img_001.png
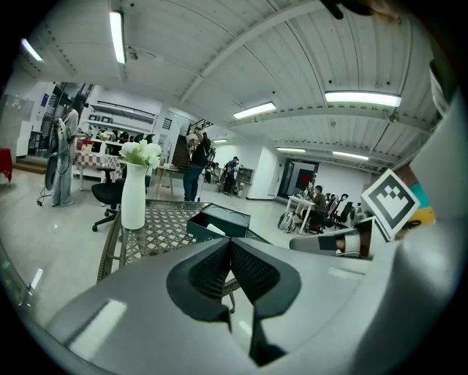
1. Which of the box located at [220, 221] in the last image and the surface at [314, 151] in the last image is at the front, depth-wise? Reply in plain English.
the box located at [220, 221] in the last image
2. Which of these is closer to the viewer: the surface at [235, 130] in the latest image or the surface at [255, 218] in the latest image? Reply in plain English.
The closer one is the surface at [255, 218] in the latest image.
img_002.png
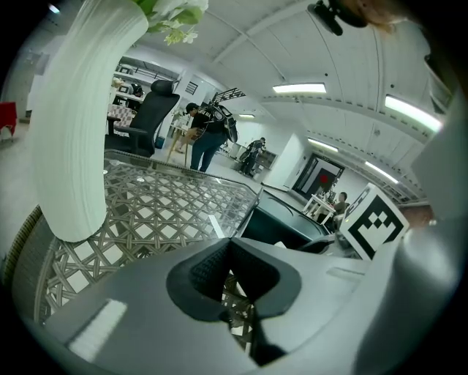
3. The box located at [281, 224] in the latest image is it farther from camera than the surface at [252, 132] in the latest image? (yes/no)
No
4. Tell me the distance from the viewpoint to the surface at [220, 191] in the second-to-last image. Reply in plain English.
About 15.8 ft from the camera.
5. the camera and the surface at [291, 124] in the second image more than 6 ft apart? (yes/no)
Yes
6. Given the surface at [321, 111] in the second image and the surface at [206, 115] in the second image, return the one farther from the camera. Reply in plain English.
The surface at [321, 111] in the second image, I'd say.
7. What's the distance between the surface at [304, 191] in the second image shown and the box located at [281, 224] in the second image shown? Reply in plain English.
That's roughly 18.8 ft.
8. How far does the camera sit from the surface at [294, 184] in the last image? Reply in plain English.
Roughly 16.5 ft.
